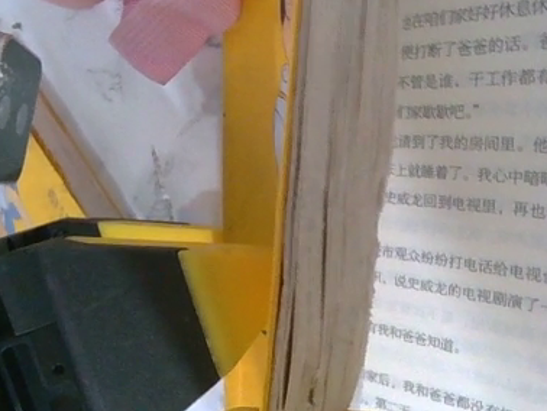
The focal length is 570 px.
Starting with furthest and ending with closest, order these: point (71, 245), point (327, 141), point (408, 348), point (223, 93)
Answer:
point (223, 93) > point (408, 348) > point (71, 245) > point (327, 141)

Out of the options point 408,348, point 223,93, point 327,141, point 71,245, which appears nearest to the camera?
point 327,141

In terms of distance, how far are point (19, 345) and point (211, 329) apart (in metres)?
0.05

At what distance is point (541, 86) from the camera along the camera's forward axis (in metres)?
0.14

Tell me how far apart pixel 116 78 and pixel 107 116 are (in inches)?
0.78

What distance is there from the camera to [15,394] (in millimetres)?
144

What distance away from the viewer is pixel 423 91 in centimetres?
16.6

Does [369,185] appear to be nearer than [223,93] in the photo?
Yes

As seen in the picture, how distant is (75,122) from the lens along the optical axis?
0.966 feet

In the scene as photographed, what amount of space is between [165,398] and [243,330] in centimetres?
2.6

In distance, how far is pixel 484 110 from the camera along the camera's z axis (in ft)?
0.51

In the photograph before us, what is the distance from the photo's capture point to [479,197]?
159mm

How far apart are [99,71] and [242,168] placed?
0.10 m

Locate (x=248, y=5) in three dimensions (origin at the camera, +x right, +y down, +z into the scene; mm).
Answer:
(-9, -69, 199)

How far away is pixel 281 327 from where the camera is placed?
8.3cm

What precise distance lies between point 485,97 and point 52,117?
229 mm

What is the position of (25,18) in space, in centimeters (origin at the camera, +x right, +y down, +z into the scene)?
(-13.3, -10.0, 31.1)

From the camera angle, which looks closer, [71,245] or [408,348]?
[71,245]

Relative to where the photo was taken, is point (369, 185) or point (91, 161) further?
point (91, 161)

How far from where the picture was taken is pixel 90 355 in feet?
0.46

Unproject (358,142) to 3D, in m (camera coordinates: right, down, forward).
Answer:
(0.012, -0.009, 0.083)

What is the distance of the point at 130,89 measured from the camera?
0.26 m

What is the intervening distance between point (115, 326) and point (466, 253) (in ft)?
0.33
